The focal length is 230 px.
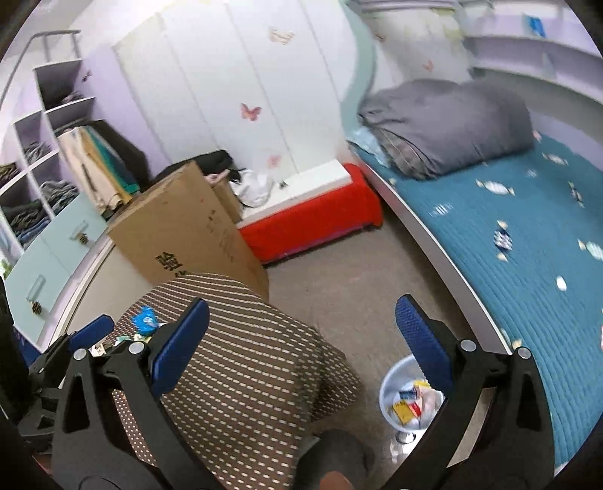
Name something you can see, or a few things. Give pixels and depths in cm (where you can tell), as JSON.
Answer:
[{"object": "white bin", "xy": [392, 395], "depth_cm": 60.5}, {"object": "bed", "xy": [508, 240]}]

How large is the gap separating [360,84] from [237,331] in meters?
1.421

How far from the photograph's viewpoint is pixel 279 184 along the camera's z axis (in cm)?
145.8

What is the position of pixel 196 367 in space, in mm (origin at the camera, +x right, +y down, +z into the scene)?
(-155, 196, 271)

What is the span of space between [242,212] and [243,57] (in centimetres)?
94.5

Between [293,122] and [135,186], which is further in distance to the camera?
[293,122]

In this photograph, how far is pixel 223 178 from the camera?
1214 millimetres

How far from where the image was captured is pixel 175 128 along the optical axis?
3.958 ft

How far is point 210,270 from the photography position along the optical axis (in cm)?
96.1

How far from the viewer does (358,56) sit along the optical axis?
1.066m

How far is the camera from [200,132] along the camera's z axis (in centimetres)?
126.1

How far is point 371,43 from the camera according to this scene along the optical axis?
1.005 metres

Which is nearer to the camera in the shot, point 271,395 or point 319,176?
point 271,395

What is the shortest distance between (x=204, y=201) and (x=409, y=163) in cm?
89.2

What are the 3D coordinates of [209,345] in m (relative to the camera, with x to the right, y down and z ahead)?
(-0.140, 0.168, 0.299)

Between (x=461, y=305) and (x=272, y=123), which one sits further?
(x=272, y=123)

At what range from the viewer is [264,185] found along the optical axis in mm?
1352

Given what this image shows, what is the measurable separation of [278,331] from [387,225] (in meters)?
1.250
